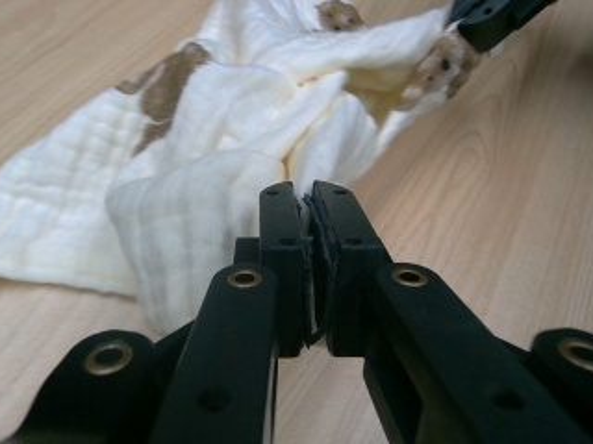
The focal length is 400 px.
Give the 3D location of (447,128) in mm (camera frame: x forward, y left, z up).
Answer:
(224, -82, 51)

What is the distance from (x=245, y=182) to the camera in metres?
0.12

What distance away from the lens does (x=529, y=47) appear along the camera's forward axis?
276mm

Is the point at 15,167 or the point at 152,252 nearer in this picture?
the point at 152,252

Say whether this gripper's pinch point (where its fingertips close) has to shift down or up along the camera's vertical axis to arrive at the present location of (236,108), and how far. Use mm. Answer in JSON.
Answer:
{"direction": "up", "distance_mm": 43}

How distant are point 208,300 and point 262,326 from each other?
0.01 m

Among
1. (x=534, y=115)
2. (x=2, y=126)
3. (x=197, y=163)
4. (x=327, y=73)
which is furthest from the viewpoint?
(x=534, y=115)

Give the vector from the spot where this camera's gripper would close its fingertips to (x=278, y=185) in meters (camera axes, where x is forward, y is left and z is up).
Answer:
(0.005, 0.009, 0.012)

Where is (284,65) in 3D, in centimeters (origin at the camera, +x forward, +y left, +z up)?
(15.6, 0.5, 6.1)

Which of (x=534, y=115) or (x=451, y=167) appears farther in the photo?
(x=534, y=115)

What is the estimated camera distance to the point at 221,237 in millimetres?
120

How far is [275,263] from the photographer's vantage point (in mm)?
84

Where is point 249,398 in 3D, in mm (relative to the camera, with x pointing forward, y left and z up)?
(51, 6, -23)

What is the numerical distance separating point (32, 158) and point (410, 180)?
170 mm

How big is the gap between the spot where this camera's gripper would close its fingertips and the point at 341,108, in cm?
5.7

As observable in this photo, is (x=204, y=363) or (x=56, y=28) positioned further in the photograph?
(x=56, y=28)

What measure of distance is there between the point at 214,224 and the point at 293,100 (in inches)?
2.36

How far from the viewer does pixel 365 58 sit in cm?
16.0

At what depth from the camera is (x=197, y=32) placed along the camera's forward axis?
22.9 centimetres

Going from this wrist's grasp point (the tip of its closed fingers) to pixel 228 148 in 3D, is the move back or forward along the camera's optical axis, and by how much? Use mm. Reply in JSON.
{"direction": "forward", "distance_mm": 30}

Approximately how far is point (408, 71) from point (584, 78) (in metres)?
0.17

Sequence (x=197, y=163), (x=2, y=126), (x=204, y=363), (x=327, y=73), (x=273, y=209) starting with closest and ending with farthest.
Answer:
1. (x=204, y=363)
2. (x=273, y=209)
3. (x=197, y=163)
4. (x=327, y=73)
5. (x=2, y=126)

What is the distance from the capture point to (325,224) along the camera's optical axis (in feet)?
0.32

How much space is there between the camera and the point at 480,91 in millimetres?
245

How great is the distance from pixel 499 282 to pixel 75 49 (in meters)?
0.24

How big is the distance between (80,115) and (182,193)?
77mm

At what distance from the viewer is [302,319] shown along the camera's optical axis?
87mm
